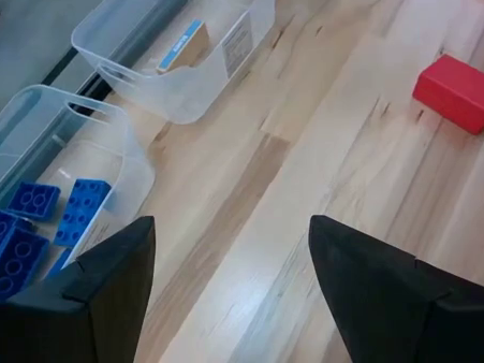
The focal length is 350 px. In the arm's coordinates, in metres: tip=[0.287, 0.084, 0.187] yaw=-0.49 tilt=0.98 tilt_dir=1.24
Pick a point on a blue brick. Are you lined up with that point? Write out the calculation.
Blue brick: at (4, 221)
Going straight down, the gripper lands at: (271, 336)
Offset right in the picture ≈ -0.242 m
Offset up in the picture ≈ 0.109 m
Picture right, in the arm's axes = (cos(yaw), sin(yaw)) = (cos(-0.49), sin(-0.49)) = (0.882, -0.471)
Picture up, in the arm's axes = (-sin(yaw), cos(yaw)) = (0.471, 0.882)
Move = offset right × picture right + offset up × picture up = -0.242 × (0.882, -0.471) + 0.109 × (0.471, 0.882) = (-0.162, 0.210) m
New position = tip + move = (0.287, 0.084) + (-0.162, 0.210) = (0.125, 0.294) m
Length of the move = √((-0.162)² + 0.210²) = 0.265 m
Lined up (within 0.02 m)? 0.265 ≥ 0.02, so no
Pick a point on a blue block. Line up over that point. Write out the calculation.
Blue block: at (35, 198)
Going straight down, the gripper lands at: (271, 336)
Offset right in the picture ≈ -0.206 m
Offset up in the picture ≈ 0.126 m
Picture right, in the arm's axes = (cos(yaw), sin(yaw)) = (cos(-0.49), sin(-0.49)) = (0.882, -0.471)
Picture up, in the arm's axes = (-sin(yaw), cos(yaw)) = (0.471, 0.882)
Move = offset right × picture right + offset up × picture up = -0.206 × (0.882, -0.471) + 0.126 × (0.471, 0.882) = (-0.122, 0.208) m
New position = tip + move = (0.287, 0.084) + (-0.122, 0.208) = (0.165, 0.292) m
Length of the move = √((-0.122)² + 0.208²) = 0.241 m
Lined up already (within 0.02 m)? 0.241 ≥ 0.02, so no
